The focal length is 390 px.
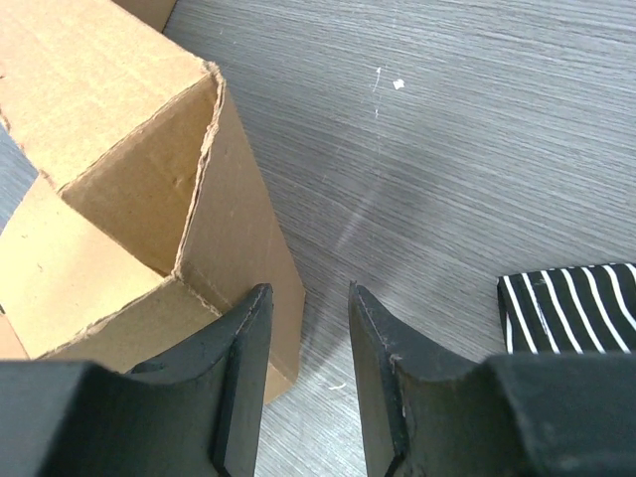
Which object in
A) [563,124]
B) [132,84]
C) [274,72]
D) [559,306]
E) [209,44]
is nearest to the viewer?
[132,84]

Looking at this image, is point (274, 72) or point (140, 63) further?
point (274, 72)

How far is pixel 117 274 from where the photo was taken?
0.34m

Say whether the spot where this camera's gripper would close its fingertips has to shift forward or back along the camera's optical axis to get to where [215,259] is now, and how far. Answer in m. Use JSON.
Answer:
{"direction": "back", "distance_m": 0.030}

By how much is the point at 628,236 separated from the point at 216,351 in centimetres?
22.6

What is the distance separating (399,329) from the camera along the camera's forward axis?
0.313 feet

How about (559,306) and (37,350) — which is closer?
(559,306)

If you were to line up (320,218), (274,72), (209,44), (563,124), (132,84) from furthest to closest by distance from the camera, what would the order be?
(209,44), (274,72), (320,218), (563,124), (132,84)

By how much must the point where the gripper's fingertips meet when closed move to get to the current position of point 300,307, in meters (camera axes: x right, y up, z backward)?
(-0.006, -0.025, -0.111)

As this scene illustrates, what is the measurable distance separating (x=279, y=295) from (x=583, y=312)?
0.16m

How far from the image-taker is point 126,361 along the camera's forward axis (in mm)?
128

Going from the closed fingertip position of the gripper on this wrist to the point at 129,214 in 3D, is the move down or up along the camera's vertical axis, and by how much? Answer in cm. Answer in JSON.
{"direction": "up", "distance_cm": 2.7}

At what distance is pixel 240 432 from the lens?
0.282 feet

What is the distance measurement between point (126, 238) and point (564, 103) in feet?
0.80

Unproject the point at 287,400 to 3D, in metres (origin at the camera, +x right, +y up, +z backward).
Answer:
(-0.017, -0.109, -0.268)

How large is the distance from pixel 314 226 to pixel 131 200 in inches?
6.84

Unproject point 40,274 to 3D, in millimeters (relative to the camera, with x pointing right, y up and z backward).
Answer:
(-267, -31, -378)

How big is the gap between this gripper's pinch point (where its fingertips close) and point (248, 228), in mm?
32

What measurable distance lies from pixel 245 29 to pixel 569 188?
0.28m

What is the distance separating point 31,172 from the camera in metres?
0.43

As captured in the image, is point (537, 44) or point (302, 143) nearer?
point (537, 44)

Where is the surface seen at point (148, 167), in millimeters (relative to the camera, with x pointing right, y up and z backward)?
(-48, 22, -113)

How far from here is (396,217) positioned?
0.844 ft

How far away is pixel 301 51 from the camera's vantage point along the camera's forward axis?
307 millimetres

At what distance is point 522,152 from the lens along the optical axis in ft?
0.76

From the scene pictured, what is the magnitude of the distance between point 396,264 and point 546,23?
0.17m

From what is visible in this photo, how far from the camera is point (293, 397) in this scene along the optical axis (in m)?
0.27
